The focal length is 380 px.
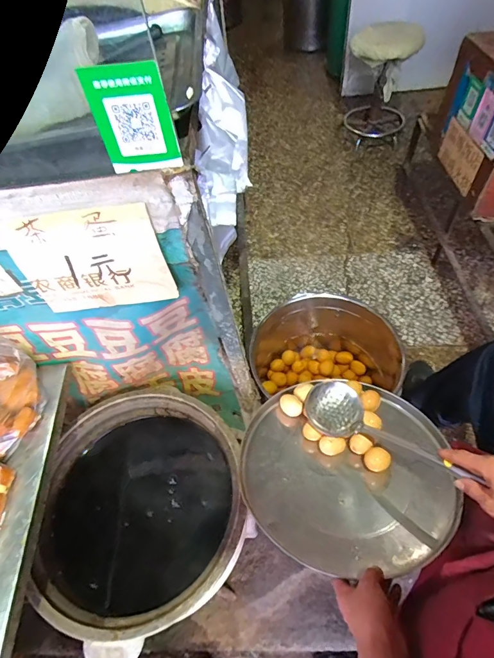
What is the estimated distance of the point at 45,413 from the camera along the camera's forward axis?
0.694 meters

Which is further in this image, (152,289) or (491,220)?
(491,220)

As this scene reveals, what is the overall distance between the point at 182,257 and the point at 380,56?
1639 millimetres

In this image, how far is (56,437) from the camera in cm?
67.9

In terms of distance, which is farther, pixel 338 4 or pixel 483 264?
pixel 338 4

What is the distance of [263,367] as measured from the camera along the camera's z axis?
111.9 cm

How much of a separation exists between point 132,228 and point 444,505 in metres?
0.670

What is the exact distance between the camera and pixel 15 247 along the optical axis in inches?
20.10

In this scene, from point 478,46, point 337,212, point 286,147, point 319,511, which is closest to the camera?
point 319,511

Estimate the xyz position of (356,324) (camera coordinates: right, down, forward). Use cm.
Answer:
(30.3, -1.2, 105.3)

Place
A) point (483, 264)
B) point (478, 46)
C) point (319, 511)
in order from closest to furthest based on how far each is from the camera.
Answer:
1. point (319, 511)
2. point (478, 46)
3. point (483, 264)

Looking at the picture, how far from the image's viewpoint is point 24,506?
23.70 inches

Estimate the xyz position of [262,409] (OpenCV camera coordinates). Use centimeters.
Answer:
(3.4, 17.2, 81.4)

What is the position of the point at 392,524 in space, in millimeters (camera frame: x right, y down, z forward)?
(240, 323, 629)

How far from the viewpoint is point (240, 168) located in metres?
0.961

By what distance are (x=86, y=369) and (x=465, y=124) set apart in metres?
1.216

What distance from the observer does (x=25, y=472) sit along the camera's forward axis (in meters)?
0.634

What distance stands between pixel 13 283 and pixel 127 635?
0.565m

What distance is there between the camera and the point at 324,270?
4.953 ft

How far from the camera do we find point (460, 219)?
62.56 inches

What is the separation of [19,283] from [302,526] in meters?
0.593

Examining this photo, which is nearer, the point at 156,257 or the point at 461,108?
the point at 156,257

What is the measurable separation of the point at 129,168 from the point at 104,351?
1.250 feet
